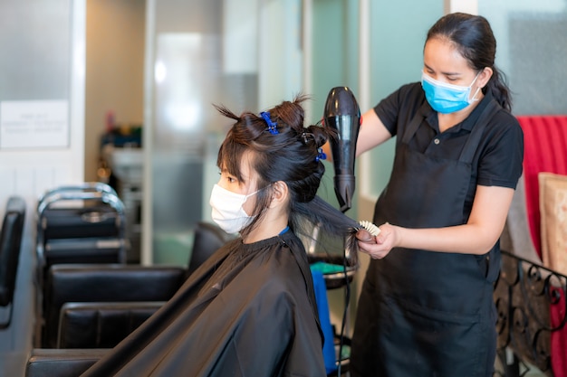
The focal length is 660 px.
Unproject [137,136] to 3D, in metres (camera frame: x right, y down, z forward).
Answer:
(-1.33, -0.48, 6.04)

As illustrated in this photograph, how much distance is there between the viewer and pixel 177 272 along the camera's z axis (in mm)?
2553

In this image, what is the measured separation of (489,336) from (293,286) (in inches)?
23.7

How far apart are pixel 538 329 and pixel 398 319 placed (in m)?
0.61

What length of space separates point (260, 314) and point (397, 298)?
21.3 inches

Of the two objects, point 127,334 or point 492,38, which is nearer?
point 492,38

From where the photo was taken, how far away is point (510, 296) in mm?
2238

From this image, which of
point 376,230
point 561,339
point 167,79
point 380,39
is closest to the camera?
point 376,230

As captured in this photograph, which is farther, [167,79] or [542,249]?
[167,79]

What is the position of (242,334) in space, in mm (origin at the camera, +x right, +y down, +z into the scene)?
(-88, 312, 1421)

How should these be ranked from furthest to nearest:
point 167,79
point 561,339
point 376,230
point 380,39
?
1. point 167,79
2. point 380,39
3. point 561,339
4. point 376,230

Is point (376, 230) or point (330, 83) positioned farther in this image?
point (330, 83)

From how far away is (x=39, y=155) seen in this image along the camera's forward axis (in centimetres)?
376

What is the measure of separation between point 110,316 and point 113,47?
4626 millimetres

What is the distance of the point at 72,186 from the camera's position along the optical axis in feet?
11.2

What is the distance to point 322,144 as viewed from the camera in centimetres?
160

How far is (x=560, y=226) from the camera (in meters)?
2.23

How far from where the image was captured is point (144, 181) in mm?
4539

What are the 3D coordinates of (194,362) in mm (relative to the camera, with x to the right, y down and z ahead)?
(-196, 382, 1460)

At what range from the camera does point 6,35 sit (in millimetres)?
3688

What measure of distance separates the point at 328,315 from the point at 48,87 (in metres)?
2.49

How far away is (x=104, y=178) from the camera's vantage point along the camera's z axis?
6078mm

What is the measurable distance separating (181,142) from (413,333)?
294 cm
